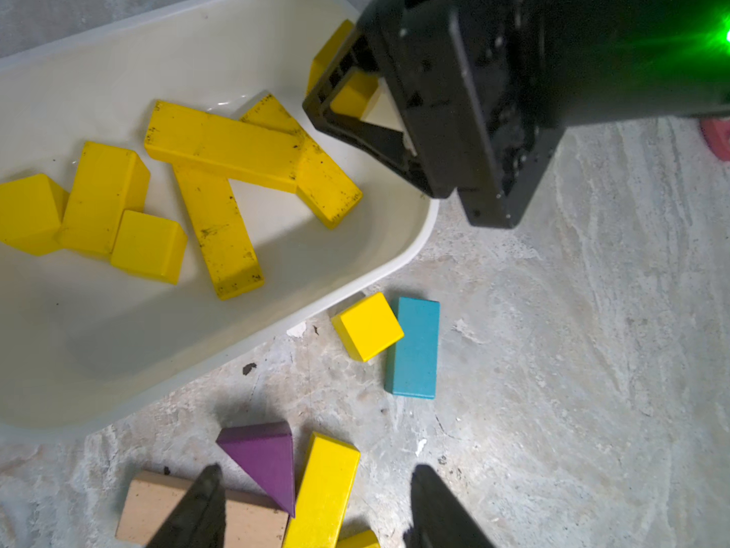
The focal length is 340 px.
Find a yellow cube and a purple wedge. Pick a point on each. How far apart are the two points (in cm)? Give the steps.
Yellow cube: at (367, 326), depth: about 20.4 cm
Purple wedge: at (265, 458), depth: about 18.5 cm
Offset in the image plane: about 8.6 cm
Depth offset = 20.4 - 18.5 = 1.9 cm
Straight-line distance = sqrt(offset in the image plane^2 + depth offset^2) = sqrt(8.6^2 + 1.9^2) = 8.8 cm
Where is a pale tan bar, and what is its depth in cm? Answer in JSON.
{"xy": [151, 504], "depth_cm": 18.8}
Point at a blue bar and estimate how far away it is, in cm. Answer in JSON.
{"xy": [413, 346], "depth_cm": 22.1}
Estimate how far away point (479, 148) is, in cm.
9.1
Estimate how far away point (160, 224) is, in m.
0.19
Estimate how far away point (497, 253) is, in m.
0.26
